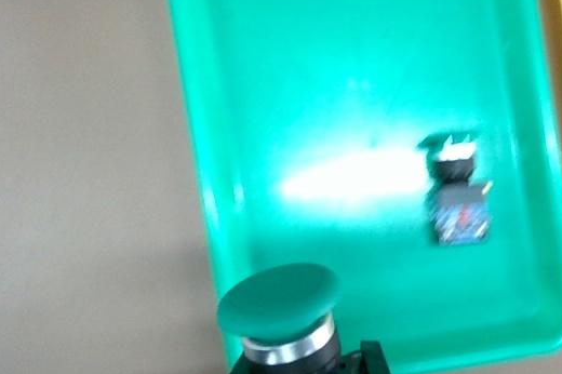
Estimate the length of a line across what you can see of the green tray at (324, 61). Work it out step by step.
Actual size ≈ 25.1 cm
Edges: (199, 178), (554, 123)
Size in the image = √((554 - 199)² + (178 - 123)²) = 359 px
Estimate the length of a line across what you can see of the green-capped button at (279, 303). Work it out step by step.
Actual size ≈ 4.0 cm
Edges: (217, 316), (340, 291)
Size in the image = √((340 - 217)² + (316 - 291)²) = 126 px
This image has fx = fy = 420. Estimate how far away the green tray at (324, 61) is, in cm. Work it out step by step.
Distance from the camera = focal length · actual size / size in the image = 420 · 25.1 / 359 = 29.4 cm
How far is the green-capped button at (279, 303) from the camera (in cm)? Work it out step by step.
Distance from the camera = focal length · actual size / size in the image = 420 · 4.0 / 126 = 13.3 cm
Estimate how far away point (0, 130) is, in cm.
31.5
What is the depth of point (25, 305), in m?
0.316
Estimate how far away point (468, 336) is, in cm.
30.7
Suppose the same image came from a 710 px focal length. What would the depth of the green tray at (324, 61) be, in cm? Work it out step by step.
Distance from the camera = focal length · actual size / size in the image = 710 · 25.1 / 359 = 49.6 cm
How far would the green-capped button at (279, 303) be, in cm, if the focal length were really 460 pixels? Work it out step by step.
Distance from the camera = focal length · actual size / size in the image = 460 · 4.0 / 126 = 14.6 cm
